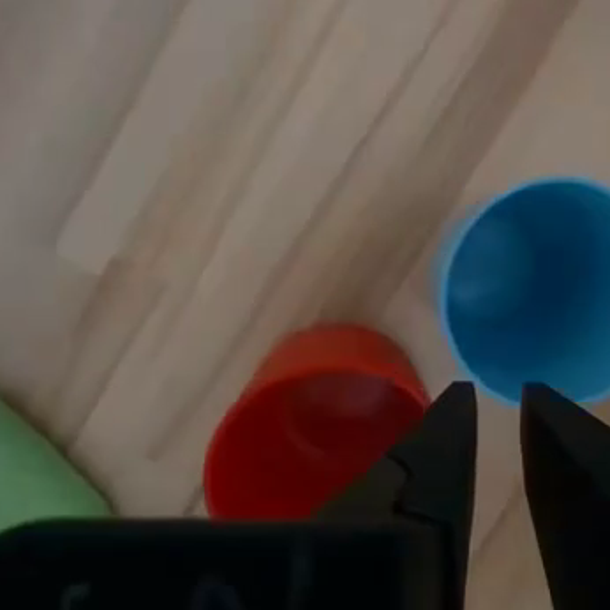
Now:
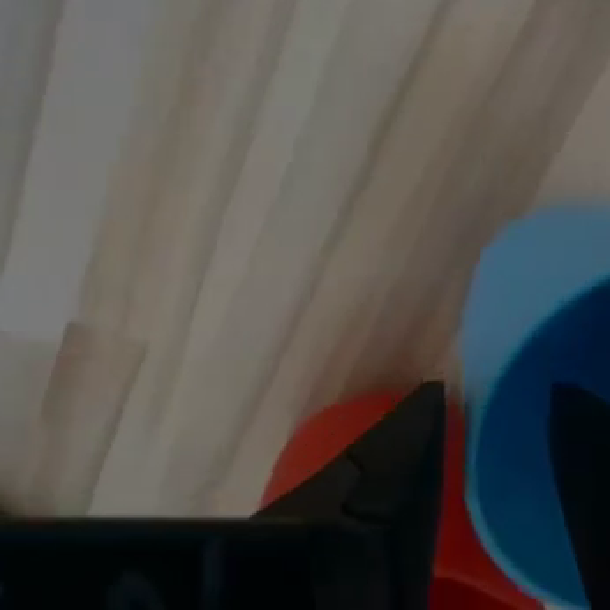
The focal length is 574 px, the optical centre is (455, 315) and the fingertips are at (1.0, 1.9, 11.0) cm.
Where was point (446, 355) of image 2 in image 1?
[393, 300]
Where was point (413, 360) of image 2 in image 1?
[368, 302]
